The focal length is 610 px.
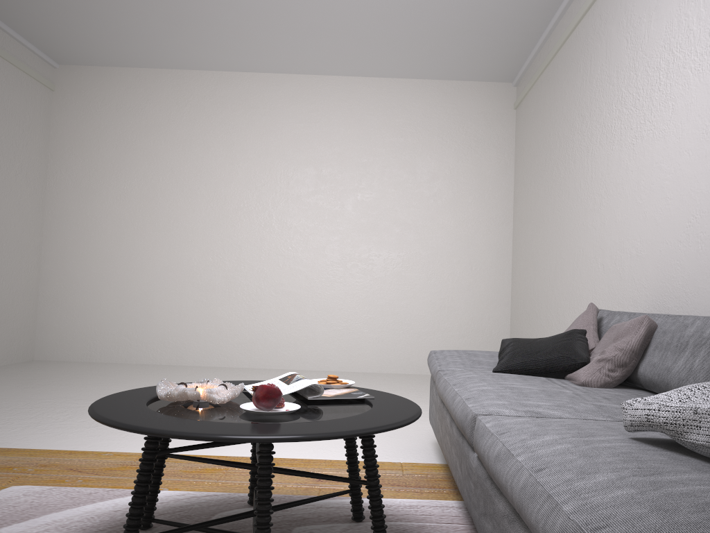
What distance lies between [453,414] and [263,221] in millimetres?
4838

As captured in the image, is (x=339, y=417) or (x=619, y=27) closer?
(x=339, y=417)

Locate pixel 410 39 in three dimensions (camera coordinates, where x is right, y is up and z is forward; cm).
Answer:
(28, 213, 574)

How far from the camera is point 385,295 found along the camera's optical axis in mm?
6613

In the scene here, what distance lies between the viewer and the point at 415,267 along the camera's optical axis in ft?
21.8

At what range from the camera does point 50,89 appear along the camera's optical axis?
6.65 metres

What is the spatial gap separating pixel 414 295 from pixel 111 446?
4.02m

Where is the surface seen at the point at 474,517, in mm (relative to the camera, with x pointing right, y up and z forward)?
(275, -721, 1772)

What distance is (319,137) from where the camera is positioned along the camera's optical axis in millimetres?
6707

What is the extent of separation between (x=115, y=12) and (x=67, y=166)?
200cm

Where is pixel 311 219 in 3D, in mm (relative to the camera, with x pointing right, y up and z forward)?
(-736, 514, 6655)

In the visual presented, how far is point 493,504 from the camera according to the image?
151cm

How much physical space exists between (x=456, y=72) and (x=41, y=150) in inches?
177

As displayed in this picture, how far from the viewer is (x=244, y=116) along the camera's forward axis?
6711mm

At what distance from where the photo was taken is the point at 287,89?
6.73m

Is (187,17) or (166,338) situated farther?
(166,338)

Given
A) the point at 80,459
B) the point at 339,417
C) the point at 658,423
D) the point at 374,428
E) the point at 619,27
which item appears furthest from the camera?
the point at 619,27

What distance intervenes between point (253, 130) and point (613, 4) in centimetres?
398

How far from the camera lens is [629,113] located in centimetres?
364

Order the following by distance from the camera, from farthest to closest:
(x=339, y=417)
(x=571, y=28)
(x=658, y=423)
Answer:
(x=571, y=28) → (x=339, y=417) → (x=658, y=423)

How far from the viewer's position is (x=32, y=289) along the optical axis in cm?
646

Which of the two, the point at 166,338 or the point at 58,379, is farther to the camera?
the point at 166,338

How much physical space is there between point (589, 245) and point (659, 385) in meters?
2.11
